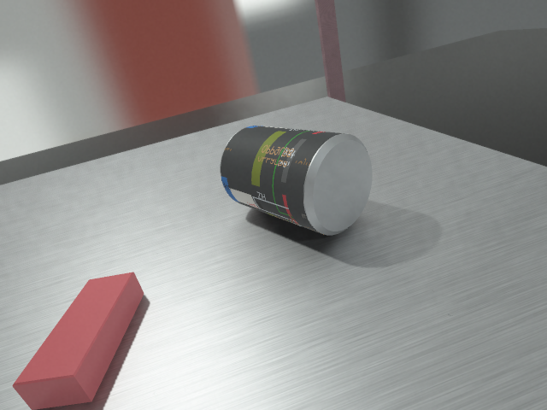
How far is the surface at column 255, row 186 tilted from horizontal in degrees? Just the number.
81
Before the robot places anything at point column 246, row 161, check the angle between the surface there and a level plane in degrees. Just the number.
53
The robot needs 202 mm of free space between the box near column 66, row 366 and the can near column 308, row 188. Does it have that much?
no
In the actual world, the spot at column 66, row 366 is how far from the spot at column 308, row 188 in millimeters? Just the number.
165
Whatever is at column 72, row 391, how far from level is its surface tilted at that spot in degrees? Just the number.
90
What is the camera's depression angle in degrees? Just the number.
26
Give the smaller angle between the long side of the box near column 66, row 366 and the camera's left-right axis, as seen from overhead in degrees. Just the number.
90
